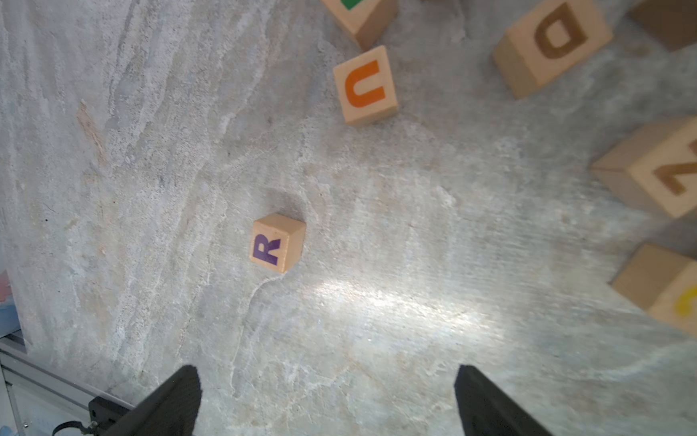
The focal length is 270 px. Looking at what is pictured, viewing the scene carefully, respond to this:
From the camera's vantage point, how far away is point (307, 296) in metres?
0.22

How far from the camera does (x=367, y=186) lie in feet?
0.62

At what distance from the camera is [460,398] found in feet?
0.31

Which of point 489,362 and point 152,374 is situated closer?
point 489,362

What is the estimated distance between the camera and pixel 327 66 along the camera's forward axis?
18.1cm

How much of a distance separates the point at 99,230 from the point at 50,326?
187 millimetres

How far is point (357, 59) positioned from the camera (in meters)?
0.15

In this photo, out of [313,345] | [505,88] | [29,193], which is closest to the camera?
[505,88]

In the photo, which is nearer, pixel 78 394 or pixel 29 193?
pixel 29 193

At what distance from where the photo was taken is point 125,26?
21.2cm

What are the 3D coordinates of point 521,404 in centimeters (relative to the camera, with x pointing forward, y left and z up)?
(19.3, -12.1, -12.2)

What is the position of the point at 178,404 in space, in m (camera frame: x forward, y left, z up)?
(0.077, 0.052, -0.053)

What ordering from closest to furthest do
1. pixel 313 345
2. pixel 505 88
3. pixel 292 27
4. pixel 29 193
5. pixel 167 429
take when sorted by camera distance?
pixel 167 429
pixel 505 88
pixel 292 27
pixel 313 345
pixel 29 193

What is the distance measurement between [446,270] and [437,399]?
9.9 centimetres

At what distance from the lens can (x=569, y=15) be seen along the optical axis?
0.12m

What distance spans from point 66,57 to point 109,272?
0.642 feet

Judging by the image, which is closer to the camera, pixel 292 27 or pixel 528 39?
pixel 528 39

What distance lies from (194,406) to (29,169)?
14.67 inches

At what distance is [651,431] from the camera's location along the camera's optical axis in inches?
6.94

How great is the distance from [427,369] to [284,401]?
140 mm

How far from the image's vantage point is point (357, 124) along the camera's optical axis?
0.17m

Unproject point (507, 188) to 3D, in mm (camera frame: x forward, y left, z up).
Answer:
(169, -95, 16)

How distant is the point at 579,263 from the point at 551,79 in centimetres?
10.2
